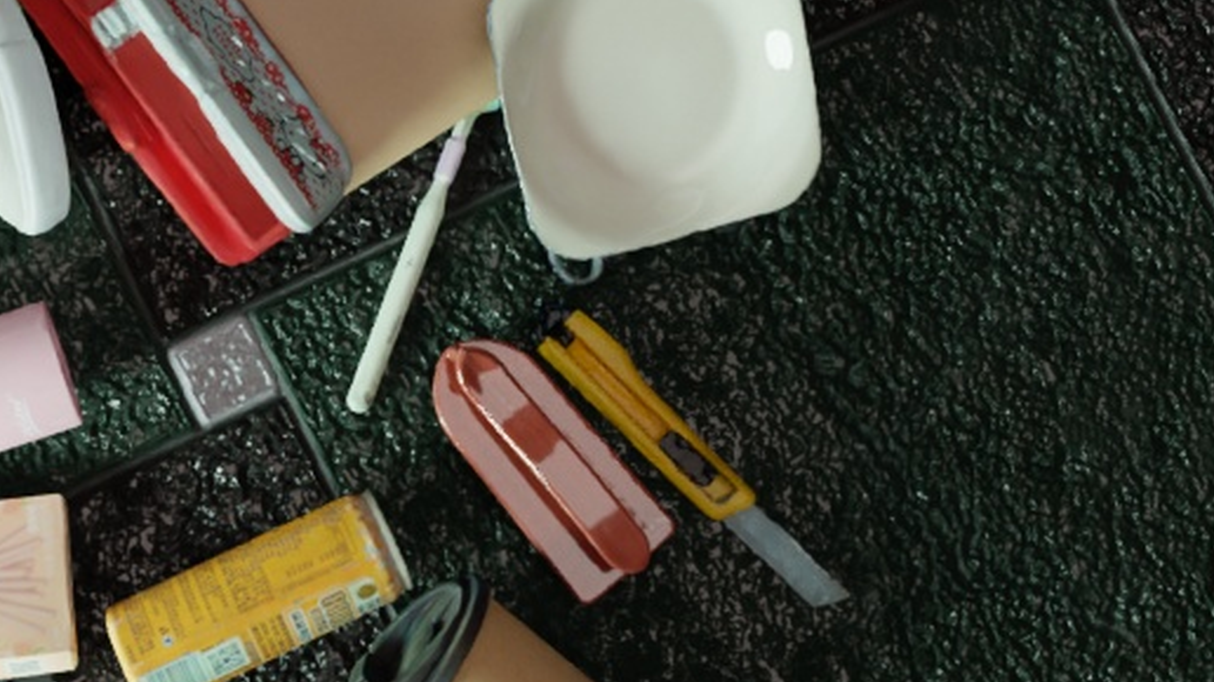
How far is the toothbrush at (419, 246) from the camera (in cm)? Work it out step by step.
Edge pixels: (467, 117), (355, 412)
True span parallel to the image plane: about 16.4 cm
Span in pixels = sqrt((467 - 355)^2 + (412 - 117)^2) = 316 px
Focal length: about 2160 px
Depth = focal length * true span / span in pixels = 2160 * 16.4 / 316 = 112.1 cm
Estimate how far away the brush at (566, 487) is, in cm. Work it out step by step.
Edge pixels: (449, 346), (641, 572)
True span parallel to the image plane: about 15.0 cm
Span in pixels = sqrt((641 - 449)^2 + (572 - 346)^2) = 297 px
Depth = focal length * true span / span in pixels = 2160 * 15.0 / 297 = 109.1 cm
